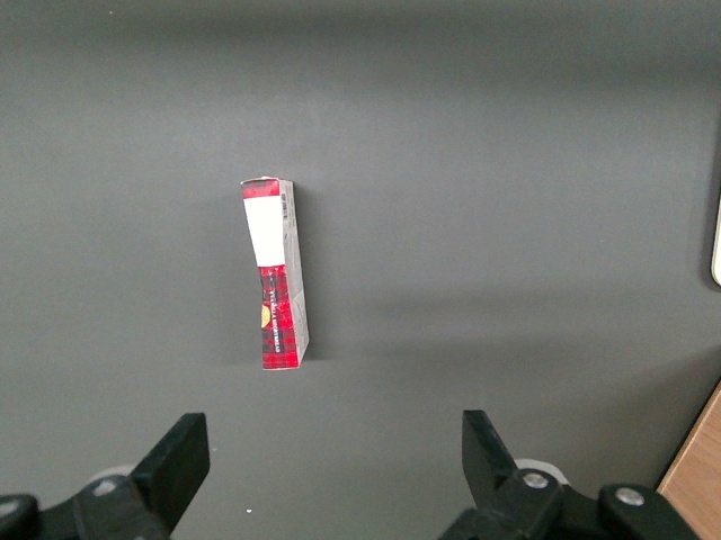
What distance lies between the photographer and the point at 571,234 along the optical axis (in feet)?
1.737

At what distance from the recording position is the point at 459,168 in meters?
0.515

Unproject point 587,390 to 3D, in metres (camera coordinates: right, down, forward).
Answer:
(0.293, 0.151, 0.569)

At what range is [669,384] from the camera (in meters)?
0.568

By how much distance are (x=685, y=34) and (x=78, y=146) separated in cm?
70.3

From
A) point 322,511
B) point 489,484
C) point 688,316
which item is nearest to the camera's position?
point 489,484

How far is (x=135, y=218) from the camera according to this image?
1.724 feet

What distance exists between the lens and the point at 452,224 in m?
0.528

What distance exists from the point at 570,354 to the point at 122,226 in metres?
0.582

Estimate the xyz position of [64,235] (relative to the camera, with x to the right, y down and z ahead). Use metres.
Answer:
(-0.365, -0.049, 0.530)

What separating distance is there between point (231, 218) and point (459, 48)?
1.074 ft

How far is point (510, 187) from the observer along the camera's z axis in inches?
20.41

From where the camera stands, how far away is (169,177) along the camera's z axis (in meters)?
0.516

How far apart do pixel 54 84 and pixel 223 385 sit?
0.406m

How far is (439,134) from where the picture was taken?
50.8 centimetres

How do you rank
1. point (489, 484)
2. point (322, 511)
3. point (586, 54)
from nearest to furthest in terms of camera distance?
point (489, 484)
point (586, 54)
point (322, 511)

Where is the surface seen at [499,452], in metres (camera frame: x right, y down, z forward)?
(0.035, 0.045, 0.111)

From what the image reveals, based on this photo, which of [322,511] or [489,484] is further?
[322,511]

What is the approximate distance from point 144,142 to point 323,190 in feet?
0.708

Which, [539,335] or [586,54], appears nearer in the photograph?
[586,54]

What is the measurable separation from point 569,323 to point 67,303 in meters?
0.634

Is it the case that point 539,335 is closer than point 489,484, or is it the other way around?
point 489,484

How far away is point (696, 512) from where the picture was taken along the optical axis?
0.535 metres
